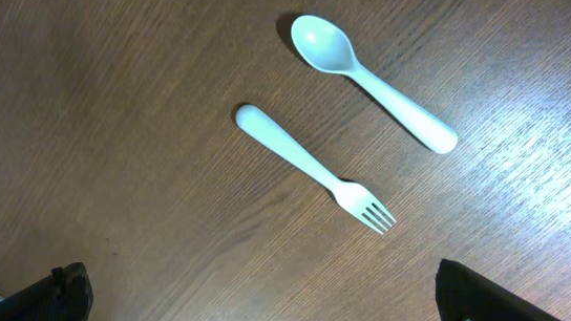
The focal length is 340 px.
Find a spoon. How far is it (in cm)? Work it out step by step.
Pixel: (321, 41)
Edge pixels: (295, 20), (444, 154)
Span in pixels = sqrt((444 - 295)**2 + (154 - 20)**2) = 200 px
Real span ~ 16.0 cm
Depth = focal length * real span / span in pixels = 340 * 16.0 / 200 = 27.2 cm
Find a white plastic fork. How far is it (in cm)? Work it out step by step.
Pixel: (354, 196)
Edge pixels: (239, 108), (389, 226)
Span in pixels = sqrt((389 - 239)**2 + (226 - 108)**2) = 191 px
Real span ~ 16.8 cm
Depth = focal length * real span / span in pixels = 340 * 16.8 / 191 = 29.9 cm
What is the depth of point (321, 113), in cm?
28.3
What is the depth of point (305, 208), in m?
0.31
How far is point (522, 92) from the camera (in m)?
0.26
